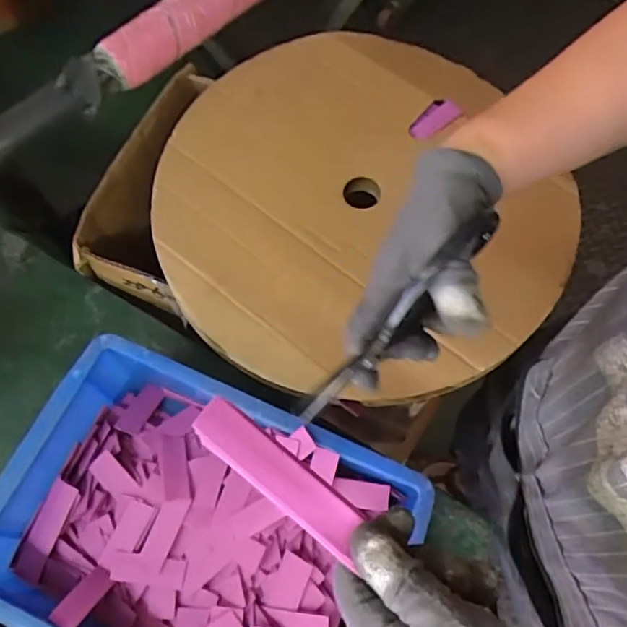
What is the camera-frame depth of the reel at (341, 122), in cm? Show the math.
Edge pixels: (150, 216), (581, 216)
Physical size across the view ~ 40.6 cm
Apparent size = 581 - 150 = 431 px
Focal length ~ 570 px
Depth = focal length * physical size / apparent size = 570 * 40.6 / 431 = 53.7 cm
